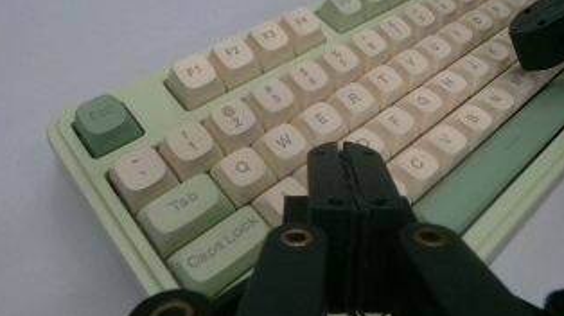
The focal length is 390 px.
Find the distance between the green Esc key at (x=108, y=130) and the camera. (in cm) 13.5 centimetres.
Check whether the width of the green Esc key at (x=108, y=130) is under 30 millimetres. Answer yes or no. Yes.
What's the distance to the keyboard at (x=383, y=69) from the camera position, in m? 0.174 metres.
